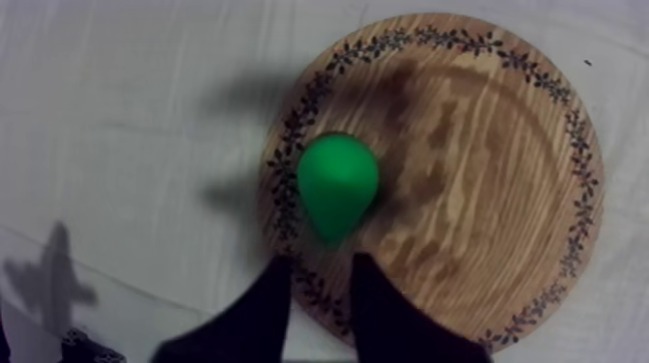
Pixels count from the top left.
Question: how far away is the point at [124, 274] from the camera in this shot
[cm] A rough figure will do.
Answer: 35cm

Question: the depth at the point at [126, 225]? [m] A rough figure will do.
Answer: 0.35m

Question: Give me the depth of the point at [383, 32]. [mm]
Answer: 297mm

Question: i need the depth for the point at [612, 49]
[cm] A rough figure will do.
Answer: 28cm

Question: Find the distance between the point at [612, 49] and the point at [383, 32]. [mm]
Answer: 233mm

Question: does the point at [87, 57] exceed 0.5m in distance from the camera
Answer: nope

